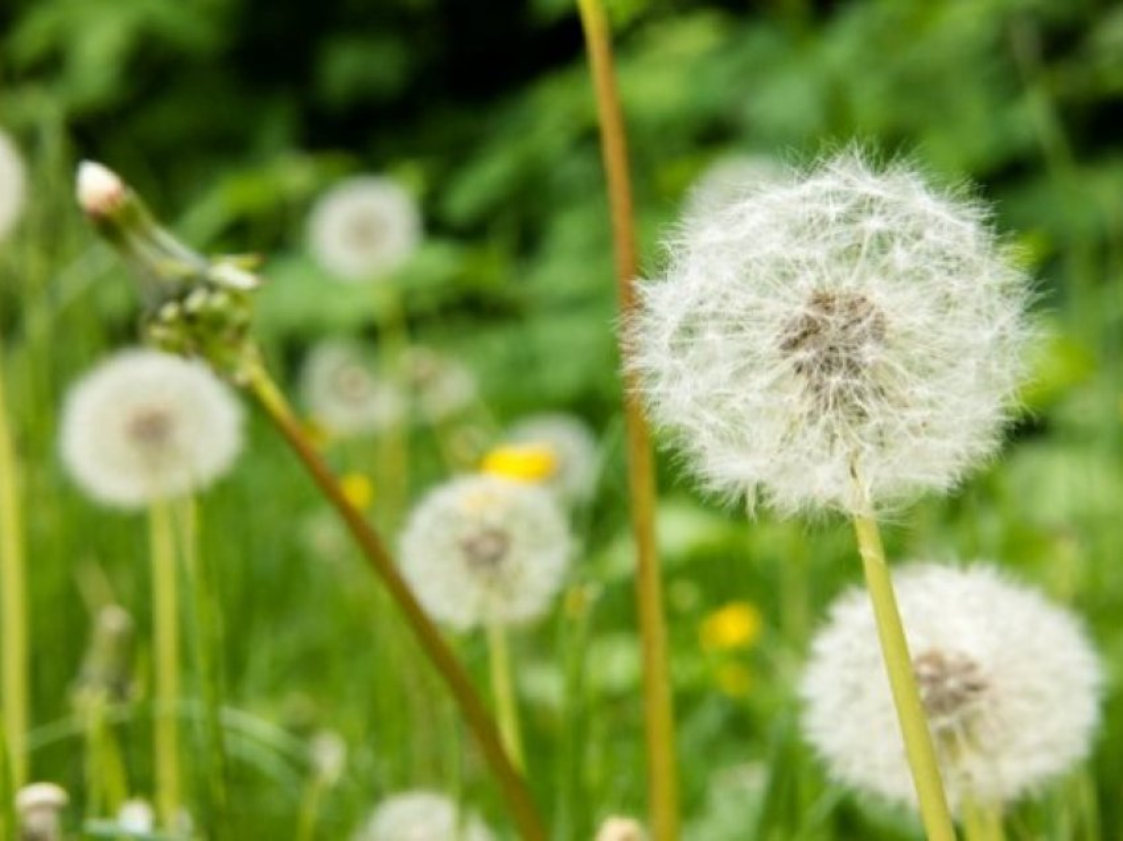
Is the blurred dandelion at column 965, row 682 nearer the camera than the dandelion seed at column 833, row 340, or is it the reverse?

dandelion seed

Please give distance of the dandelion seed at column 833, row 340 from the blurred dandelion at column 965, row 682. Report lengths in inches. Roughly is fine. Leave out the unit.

4

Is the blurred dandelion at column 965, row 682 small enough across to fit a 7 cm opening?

yes

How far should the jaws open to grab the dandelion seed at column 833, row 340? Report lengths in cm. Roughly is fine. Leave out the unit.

5

